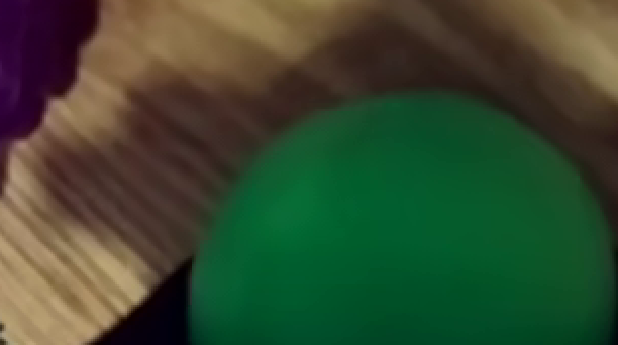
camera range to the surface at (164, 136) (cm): 14.9
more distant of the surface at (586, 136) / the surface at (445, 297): surface at (586, 136)
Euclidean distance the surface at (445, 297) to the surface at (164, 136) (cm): 7.5
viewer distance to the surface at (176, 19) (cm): 14.0
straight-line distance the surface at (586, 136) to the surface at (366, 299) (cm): 5.5
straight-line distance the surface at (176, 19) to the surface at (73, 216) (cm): 5.1
